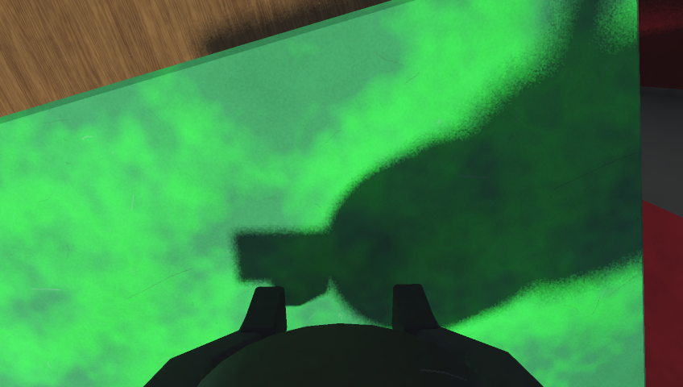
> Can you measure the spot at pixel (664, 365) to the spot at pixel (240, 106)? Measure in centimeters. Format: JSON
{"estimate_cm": 78.1}
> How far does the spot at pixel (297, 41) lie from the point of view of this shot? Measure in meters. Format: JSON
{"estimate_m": 0.113}
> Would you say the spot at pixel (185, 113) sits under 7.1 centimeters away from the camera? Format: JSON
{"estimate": false}
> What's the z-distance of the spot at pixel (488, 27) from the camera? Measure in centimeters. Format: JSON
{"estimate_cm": 11.2}
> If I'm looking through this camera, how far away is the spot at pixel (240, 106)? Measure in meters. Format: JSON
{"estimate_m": 0.118}
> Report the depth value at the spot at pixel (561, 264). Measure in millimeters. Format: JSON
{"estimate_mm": 138}
